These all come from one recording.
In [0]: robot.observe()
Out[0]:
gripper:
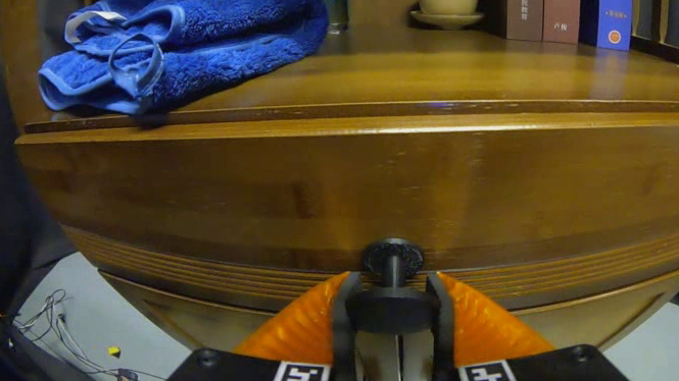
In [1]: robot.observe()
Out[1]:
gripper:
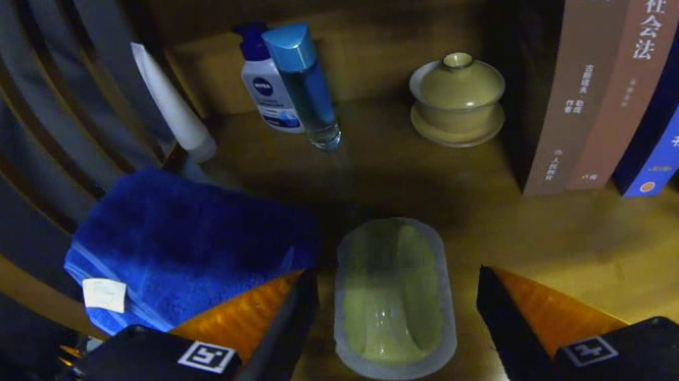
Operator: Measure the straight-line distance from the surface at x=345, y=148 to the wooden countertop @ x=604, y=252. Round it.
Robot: Estimated: 25 cm.
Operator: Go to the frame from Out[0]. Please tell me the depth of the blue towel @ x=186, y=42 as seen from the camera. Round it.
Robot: Roughly 14 cm.
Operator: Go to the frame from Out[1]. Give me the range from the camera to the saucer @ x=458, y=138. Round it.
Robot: The depth is 27 cm.
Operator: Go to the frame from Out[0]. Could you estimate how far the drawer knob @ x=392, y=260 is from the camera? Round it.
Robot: Estimated at 12 cm.
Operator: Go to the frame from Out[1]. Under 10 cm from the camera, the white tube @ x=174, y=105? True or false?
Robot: false
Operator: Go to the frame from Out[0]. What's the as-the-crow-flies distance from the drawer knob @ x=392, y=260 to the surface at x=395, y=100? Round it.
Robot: I'd say 7 cm.
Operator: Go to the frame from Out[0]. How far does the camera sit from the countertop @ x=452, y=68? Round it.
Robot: Somewhere near 15 cm.
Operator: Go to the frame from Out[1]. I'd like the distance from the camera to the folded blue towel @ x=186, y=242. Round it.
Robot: Maybe 21 cm.
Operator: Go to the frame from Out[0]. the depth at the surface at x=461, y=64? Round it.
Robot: It's about 16 cm away.
